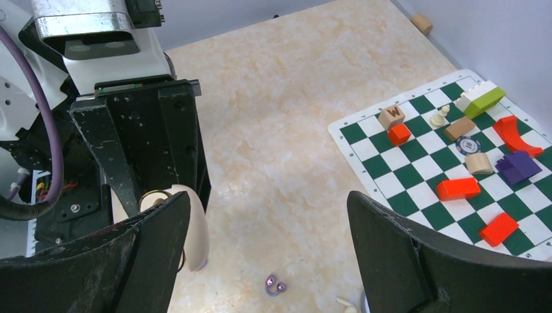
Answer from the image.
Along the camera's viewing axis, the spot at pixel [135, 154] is twenty-one centimetres out.
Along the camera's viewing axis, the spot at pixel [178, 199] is thirteen centimetres out.
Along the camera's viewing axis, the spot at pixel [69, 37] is fourteen centimetres out.
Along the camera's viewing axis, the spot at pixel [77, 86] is eighteen centimetres out.
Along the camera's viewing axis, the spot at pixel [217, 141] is fifty-two centimetres out.
